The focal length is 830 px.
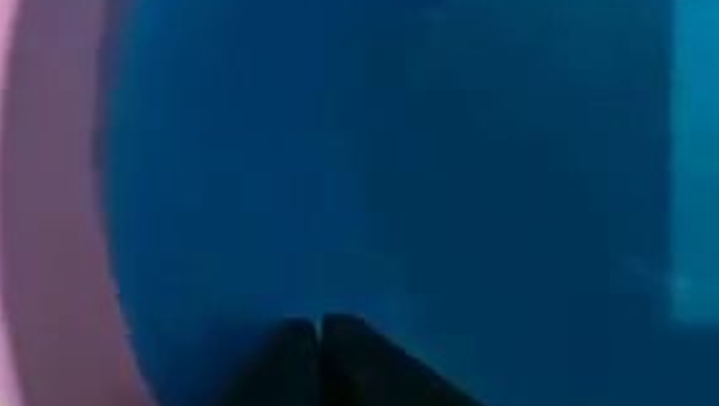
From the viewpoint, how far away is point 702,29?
0.137 m

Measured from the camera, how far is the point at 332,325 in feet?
0.335

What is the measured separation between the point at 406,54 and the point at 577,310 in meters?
0.049

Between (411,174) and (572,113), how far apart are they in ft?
0.090

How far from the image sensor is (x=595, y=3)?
135 mm

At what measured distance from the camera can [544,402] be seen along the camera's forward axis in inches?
5.32

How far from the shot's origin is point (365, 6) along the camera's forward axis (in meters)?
0.125

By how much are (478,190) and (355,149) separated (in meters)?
0.022

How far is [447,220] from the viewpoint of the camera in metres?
0.137

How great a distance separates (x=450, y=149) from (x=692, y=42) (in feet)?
0.132

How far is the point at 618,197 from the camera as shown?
14.0 cm

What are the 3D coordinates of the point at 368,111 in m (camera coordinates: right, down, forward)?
(0.001, -0.014, 0.131)

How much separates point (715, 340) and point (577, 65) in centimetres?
4.8

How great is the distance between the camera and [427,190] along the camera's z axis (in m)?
0.136

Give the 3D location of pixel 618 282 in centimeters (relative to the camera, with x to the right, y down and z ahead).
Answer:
(4.1, 1.3, 14.0)

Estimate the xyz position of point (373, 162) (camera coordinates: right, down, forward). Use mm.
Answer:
(2, -6, 132)

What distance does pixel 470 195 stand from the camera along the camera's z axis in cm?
13.8
